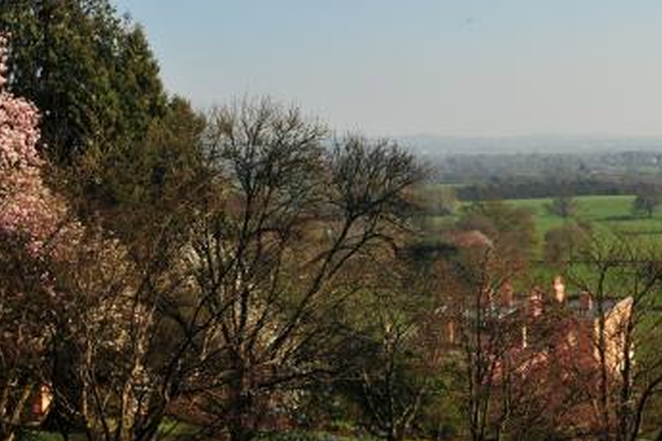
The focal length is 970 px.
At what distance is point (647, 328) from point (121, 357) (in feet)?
108

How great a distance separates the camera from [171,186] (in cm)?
2405

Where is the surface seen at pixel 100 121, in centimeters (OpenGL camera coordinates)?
(-848, 364, -3510)

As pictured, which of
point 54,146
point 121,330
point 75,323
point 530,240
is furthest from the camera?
point 530,240

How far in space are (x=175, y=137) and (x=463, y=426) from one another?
66.6ft

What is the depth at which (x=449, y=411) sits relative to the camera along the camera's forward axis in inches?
1752

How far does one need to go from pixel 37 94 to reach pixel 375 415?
2041 cm

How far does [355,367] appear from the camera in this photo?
24.7m

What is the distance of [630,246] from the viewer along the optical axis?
141 feet

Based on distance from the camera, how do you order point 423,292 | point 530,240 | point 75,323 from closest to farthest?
point 75,323 → point 423,292 → point 530,240

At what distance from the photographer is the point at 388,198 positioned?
25.2 m

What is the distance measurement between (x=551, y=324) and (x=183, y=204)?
13.4 metres

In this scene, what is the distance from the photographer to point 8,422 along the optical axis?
2153 centimetres

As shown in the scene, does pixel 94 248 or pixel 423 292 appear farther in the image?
pixel 423 292

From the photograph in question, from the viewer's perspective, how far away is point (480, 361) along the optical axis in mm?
26317

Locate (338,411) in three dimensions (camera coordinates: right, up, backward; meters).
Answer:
(0.33, -8.96, -46.04)

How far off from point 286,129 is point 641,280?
22594 mm

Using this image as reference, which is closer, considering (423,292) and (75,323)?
(75,323)

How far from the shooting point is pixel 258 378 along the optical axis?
832 inches

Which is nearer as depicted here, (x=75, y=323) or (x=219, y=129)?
(x=75, y=323)

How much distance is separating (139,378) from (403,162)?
34.2 ft

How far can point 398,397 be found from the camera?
44.2 metres

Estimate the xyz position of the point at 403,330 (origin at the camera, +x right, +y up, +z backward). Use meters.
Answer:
(2.95, -4.50, -40.13)
